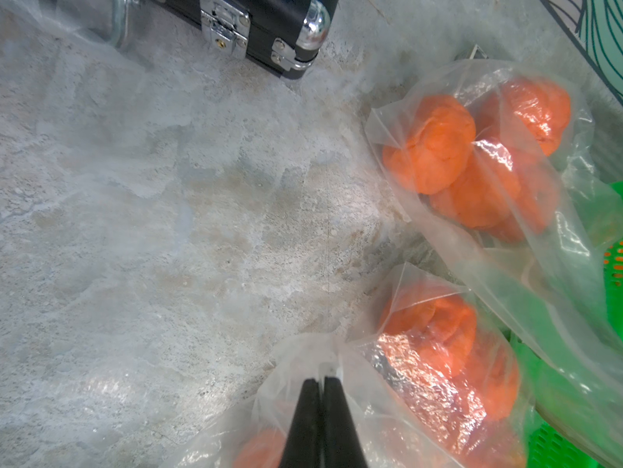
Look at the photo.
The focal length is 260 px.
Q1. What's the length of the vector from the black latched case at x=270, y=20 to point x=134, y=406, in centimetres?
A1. That's roughly 23.9 centimetres.

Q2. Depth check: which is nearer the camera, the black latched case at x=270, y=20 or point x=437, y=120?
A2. The black latched case at x=270, y=20 is nearer the lens.

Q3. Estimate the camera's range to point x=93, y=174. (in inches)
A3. 6.5 inches from the camera.

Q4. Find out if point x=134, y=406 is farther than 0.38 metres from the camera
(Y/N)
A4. N.

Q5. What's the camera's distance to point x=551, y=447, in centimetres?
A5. The depth is 22.0 centimetres.

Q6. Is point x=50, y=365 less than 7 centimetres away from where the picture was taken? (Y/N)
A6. N.

